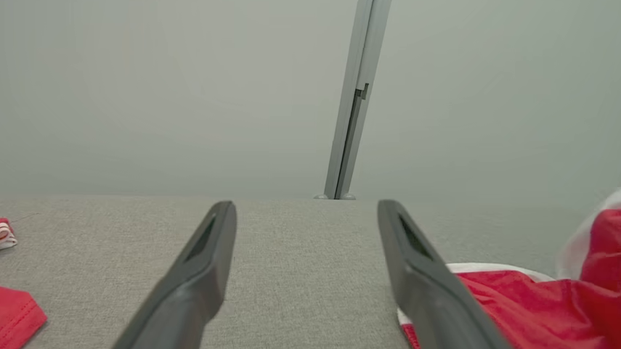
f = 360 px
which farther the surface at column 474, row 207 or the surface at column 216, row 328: surface at column 474, row 207
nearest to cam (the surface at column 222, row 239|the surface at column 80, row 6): surface at column 222, row 239
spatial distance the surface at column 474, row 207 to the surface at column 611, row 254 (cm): 30.7
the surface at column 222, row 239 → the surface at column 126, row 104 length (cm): 66.6
